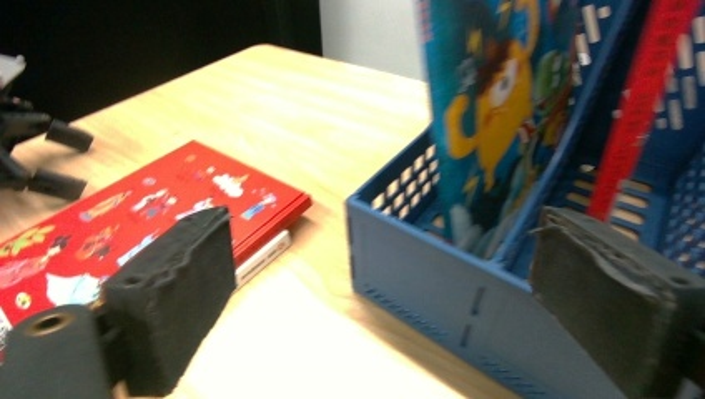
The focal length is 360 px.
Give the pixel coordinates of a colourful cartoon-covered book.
column 483, row 107
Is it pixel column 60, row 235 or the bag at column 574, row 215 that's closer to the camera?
not found
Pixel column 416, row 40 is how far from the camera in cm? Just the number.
156.0
